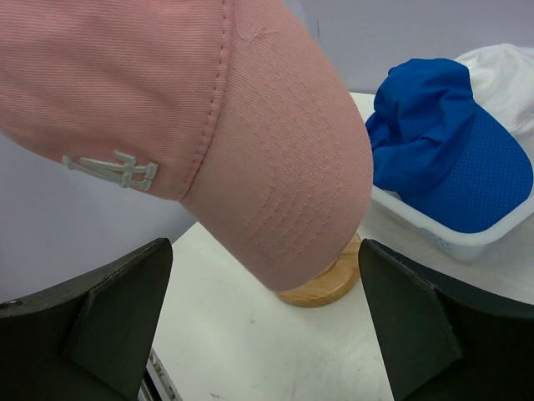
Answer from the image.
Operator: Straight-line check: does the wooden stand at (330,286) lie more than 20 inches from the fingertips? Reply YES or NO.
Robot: NO
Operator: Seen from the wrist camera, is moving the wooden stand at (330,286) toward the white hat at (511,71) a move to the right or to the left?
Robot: right
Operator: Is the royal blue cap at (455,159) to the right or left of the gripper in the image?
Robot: right
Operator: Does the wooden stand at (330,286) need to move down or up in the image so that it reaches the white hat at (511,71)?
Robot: up
